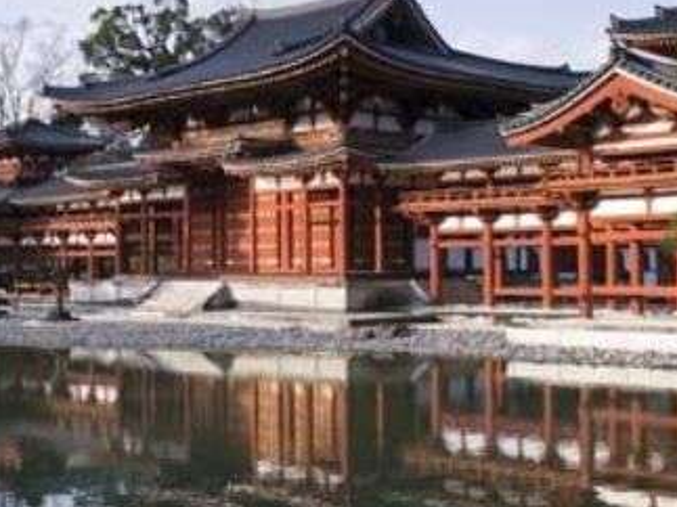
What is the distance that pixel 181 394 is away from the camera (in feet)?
63.8

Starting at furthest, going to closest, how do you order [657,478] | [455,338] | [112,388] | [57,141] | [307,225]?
[57,141] > [307,225] > [455,338] > [112,388] > [657,478]

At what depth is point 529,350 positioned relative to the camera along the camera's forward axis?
2352cm

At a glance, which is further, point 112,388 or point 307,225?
point 307,225

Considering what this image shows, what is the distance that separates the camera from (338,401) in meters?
18.5

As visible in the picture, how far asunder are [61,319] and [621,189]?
55.7ft

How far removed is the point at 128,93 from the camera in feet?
126

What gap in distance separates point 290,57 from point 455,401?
15684 millimetres

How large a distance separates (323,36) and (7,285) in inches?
773

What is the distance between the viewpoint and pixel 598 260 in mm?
30841

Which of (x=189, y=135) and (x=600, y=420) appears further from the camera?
(x=189, y=135)

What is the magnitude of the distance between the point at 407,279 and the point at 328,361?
27.7ft

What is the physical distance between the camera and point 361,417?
1690cm

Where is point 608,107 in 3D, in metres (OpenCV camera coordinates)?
(5.20, -2.83, 25.53)

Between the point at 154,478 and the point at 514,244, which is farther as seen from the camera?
the point at 514,244

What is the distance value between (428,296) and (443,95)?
19.2 ft

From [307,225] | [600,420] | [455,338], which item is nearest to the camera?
[600,420]

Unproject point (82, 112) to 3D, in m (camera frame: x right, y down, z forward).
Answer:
(-7.84, -4.33, 39.37)

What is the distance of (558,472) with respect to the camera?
12940mm

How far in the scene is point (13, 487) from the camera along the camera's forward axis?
1248cm

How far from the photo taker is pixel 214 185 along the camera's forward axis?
120 ft

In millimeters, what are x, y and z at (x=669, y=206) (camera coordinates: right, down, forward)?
(5994, -875, 24206)

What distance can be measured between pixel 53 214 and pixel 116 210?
4.61 metres
